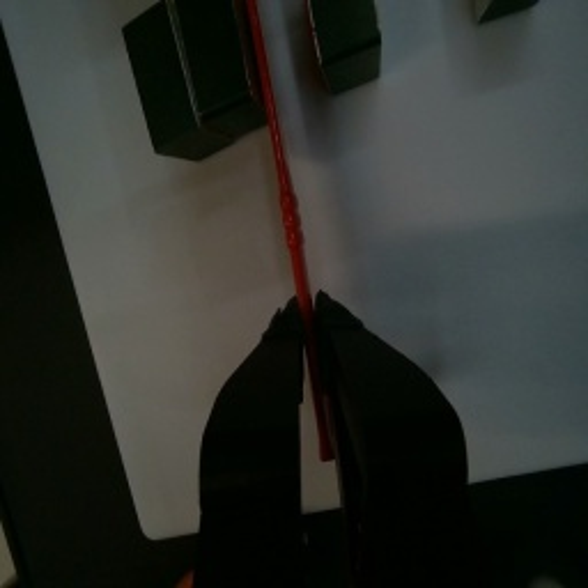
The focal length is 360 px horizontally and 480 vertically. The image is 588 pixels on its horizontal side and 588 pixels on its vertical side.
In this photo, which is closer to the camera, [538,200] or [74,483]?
[538,200]

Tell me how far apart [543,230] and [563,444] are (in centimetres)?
7.3

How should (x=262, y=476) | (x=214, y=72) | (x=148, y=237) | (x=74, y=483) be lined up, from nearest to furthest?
(x=262, y=476)
(x=214, y=72)
(x=148, y=237)
(x=74, y=483)

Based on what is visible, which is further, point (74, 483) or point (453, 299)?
point (74, 483)

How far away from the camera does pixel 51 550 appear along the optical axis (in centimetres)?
23.2

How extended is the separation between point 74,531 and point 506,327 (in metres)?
0.26

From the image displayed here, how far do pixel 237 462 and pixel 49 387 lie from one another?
0.19 metres

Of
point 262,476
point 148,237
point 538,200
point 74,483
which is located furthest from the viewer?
point 74,483

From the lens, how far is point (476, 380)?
161mm

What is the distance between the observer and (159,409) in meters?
0.20

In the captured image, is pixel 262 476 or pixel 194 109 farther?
pixel 194 109

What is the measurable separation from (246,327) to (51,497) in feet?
0.53

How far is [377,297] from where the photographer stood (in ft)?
0.53

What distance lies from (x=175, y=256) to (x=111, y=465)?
10.7 cm

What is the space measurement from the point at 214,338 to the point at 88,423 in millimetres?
94

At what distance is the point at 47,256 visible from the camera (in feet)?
0.64

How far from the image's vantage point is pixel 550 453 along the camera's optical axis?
0.16m

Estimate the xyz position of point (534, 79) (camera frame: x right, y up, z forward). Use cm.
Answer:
(9.1, 6.2, 13.6)

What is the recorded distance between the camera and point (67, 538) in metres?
0.23

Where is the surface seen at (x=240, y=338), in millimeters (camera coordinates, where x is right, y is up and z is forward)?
(-28, -16, 178)

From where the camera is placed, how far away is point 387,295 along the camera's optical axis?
0.16 metres

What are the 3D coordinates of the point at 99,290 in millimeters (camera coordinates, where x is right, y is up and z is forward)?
(-105, 2, 190)

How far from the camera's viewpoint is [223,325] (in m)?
0.18
